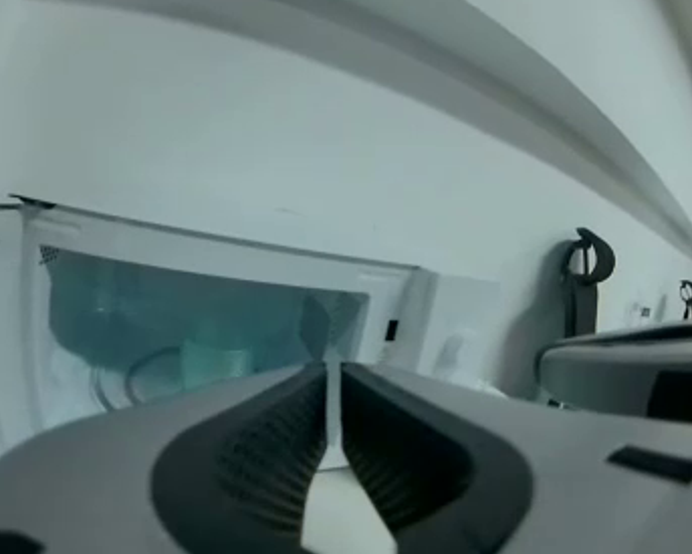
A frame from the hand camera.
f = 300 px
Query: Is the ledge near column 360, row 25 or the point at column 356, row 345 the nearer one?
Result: The point at column 356, row 345.
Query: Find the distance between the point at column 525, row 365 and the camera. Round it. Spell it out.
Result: Ninety-one centimetres.
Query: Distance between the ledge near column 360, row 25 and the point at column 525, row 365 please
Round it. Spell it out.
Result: One hundred five centimetres.
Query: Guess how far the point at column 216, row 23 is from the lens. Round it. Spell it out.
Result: Thirty-seven centimetres.
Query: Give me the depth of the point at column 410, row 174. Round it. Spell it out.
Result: Fifty-eight centimetres.
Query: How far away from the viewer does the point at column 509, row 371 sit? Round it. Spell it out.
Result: Eighty-eight centimetres.
